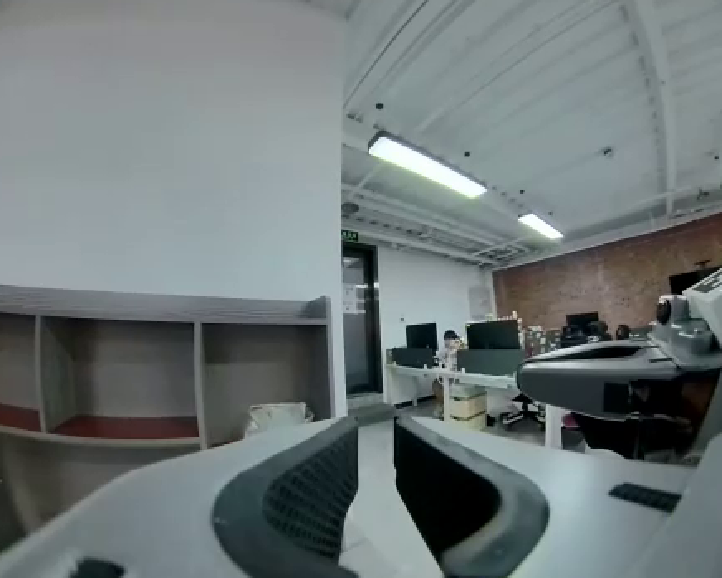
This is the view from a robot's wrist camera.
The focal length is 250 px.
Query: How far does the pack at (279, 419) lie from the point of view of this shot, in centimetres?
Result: About 48.5 cm.
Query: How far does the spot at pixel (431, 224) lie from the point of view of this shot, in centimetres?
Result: About 328.6 cm.
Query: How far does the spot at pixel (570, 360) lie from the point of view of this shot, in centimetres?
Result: About 13.8 cm.
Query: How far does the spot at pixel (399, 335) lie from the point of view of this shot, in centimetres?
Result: About 386.5 cm.
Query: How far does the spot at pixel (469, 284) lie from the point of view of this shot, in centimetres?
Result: About 481.7 cm.
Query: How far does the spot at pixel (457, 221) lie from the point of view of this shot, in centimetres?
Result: About 331.6 cm.
